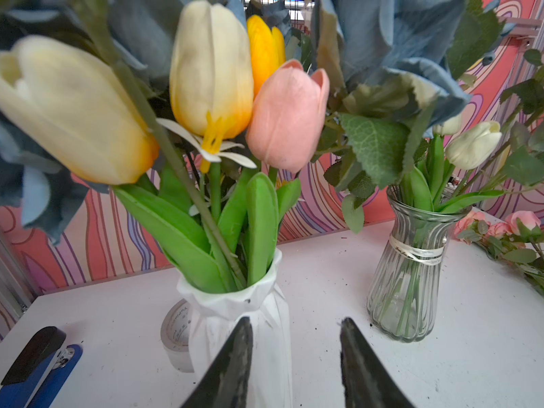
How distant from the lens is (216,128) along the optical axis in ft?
0.288

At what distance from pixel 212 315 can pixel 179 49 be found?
130mm

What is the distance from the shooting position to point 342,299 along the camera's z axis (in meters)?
0.411

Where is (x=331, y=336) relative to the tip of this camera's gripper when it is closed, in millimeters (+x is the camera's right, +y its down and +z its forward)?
(85, 147, 259)

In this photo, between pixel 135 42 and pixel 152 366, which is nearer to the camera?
pixel 135 42

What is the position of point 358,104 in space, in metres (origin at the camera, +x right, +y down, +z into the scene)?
(0.039, -0.042, 0.099)

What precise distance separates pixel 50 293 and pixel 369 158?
67.0 cm

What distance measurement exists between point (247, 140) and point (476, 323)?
472mm

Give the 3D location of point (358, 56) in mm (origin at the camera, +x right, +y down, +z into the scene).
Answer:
(35, -55, 87)

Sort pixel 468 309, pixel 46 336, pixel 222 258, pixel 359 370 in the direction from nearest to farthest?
pixel 359 370
pixel 222 258
pixel 46 336
pixel 468 309

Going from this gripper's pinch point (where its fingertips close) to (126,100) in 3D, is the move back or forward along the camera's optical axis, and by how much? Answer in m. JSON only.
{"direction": "back", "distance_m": 0.018}

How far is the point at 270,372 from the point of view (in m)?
0.151

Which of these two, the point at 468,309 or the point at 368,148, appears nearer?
the point at 368,148

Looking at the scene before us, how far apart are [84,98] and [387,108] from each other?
0.108m

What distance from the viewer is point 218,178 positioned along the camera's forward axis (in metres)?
0.114

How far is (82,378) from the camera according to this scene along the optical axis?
1.135ft

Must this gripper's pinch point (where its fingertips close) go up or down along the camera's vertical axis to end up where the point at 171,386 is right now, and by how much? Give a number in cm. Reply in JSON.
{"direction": "down", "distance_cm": 18.0}

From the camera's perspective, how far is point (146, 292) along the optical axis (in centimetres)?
47.2

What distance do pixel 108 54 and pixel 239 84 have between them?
0.039m

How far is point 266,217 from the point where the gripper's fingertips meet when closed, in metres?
0.049

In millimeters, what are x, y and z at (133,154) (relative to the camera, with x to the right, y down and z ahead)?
(-48, -16, 85)

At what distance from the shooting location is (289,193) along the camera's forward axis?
0.392 ft

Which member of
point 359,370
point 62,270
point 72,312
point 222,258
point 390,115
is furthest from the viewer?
point 62,270

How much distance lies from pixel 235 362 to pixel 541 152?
10.83 inches

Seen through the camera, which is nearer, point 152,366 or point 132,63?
point 132,63

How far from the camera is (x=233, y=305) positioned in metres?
0.136

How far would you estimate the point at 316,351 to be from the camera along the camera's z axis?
34.0 centimetres
